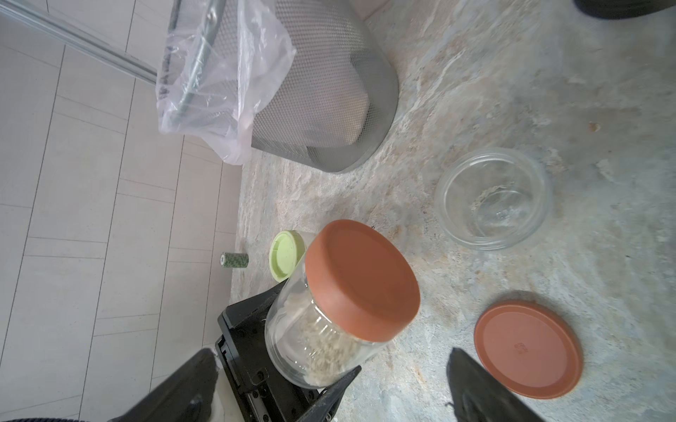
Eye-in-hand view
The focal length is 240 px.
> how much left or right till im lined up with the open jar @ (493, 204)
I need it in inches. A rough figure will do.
Right: 8 inches.
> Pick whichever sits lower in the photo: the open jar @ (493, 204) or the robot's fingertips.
The robot's fingertips.
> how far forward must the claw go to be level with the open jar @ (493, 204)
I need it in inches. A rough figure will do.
About 8 inches.
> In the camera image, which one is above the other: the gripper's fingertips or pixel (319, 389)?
The gripper's fingertips.
